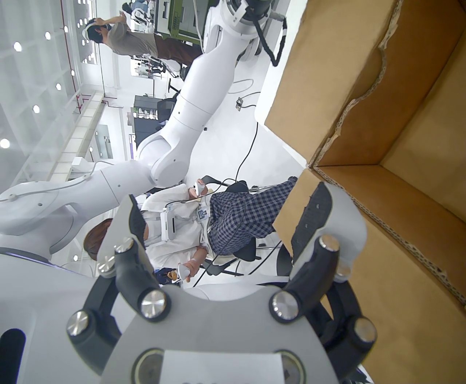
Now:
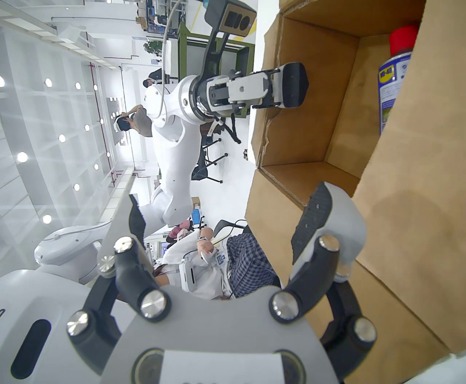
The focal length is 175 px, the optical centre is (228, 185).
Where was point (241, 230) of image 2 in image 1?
[226, 187]
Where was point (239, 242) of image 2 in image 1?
[223, 201]
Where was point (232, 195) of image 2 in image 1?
[215, 145]
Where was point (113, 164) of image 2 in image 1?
[79, 85]
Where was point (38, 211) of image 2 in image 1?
out of view
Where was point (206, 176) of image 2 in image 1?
hidden
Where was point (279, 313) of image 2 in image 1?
on the gripper
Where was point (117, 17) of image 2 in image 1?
out of view
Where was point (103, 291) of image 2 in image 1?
on the gripper
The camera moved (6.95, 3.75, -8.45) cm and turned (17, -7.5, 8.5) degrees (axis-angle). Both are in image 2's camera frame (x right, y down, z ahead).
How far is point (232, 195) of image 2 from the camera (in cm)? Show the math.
Match in image 1: (215, 145)
Lens distortion: small
Without the rotation = (215, 145) rotated by (-17, 7.5, -8.5) degrees = (236, 198)
Parallax in x = 236 − 232 = 4 px, too small to triangulate
Depth by eye ≈ 267.8 cm
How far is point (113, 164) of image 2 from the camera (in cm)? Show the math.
Match in image 1: (79, 85)
Lens distortion: too large to triangulate
Depth by eye ≈ 587.4 cm
